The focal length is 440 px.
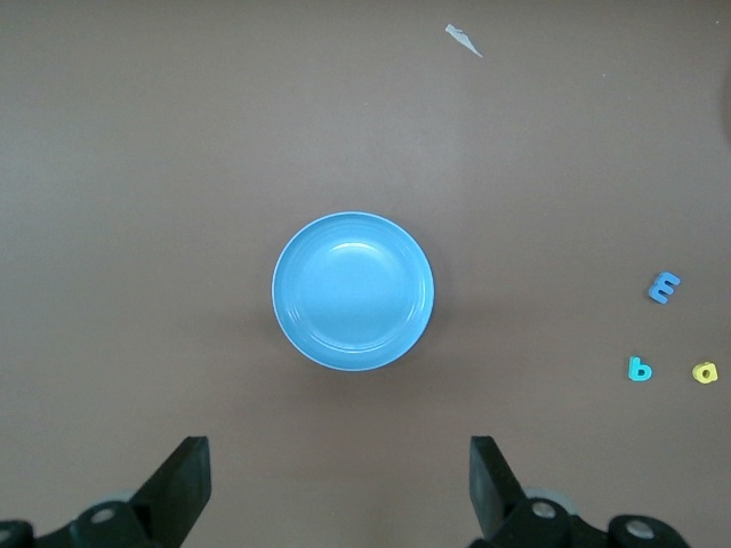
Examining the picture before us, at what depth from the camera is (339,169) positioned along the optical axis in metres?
0.54

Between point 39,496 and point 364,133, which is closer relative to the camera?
point 364,133

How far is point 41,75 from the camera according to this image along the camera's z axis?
53.5 cm

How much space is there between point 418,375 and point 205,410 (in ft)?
0.95

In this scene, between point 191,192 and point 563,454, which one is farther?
point 563,454

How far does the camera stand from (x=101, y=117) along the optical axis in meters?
0.54

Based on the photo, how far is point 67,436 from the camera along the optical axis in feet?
1.97

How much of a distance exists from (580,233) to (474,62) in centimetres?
24.5

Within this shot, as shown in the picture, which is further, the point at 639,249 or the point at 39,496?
the point at 39,496

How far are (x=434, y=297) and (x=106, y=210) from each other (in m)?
0.43

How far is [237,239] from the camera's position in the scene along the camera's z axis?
558 mm

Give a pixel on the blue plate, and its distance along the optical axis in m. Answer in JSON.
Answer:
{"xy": [352, 291], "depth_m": 0.558}

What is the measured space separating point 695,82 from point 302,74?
0.47 metres

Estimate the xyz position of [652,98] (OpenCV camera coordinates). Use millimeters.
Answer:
(339, -215, 523)

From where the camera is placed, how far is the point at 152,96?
1.758 feet

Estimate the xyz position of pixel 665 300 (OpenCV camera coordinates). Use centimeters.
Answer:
(37.5, 2.8, 55.5)

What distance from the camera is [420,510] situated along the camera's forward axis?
604 mm

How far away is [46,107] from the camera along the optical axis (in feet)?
1.77
